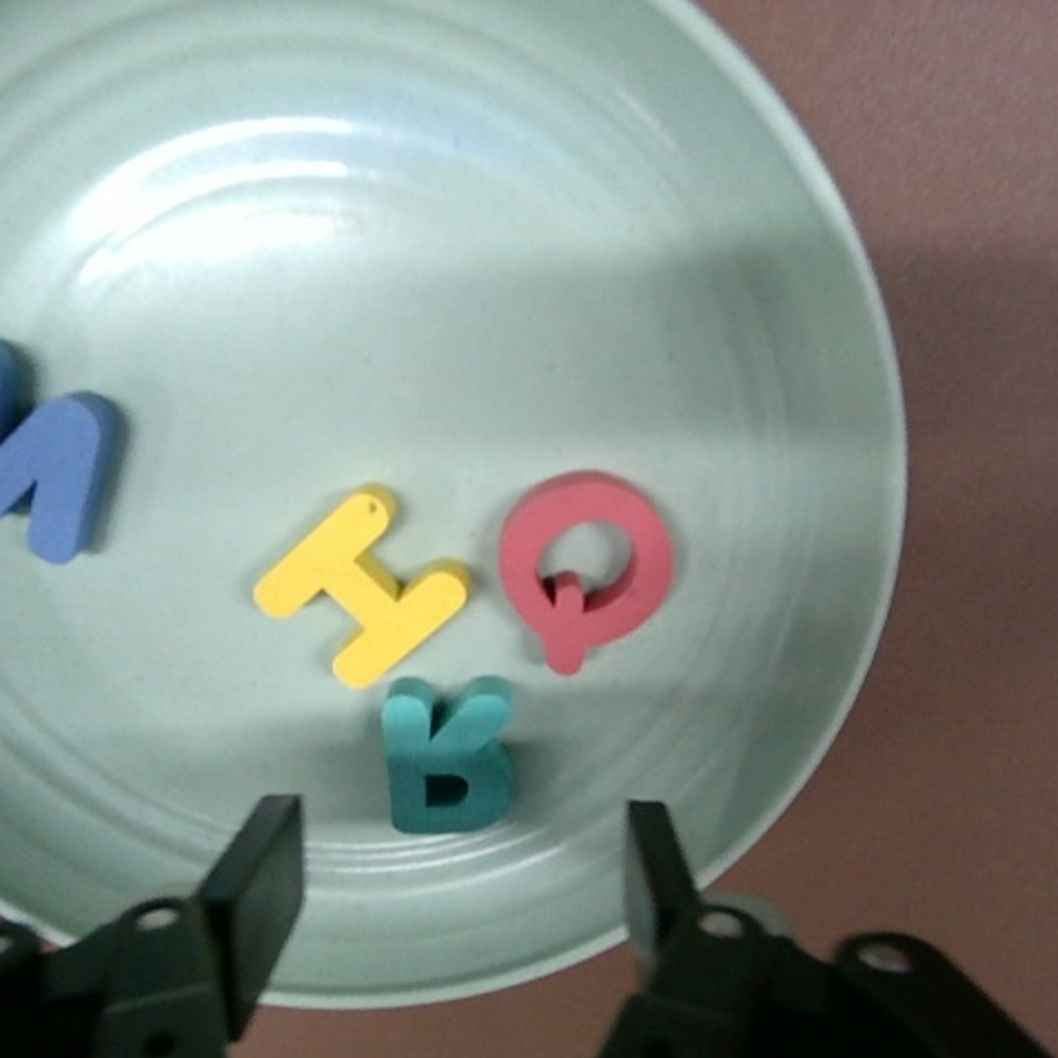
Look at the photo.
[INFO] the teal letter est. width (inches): 1.0
